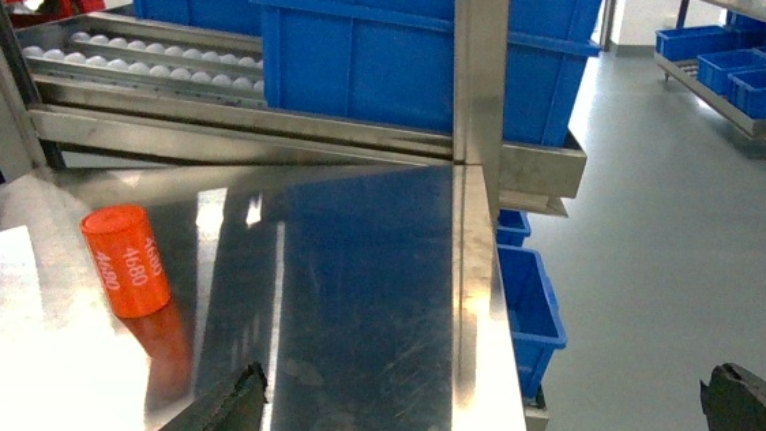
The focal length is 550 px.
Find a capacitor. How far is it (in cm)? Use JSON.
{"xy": [127, 262], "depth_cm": 42.2}
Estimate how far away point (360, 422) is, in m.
0.354
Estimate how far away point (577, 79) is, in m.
0.760
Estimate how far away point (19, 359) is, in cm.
40.2
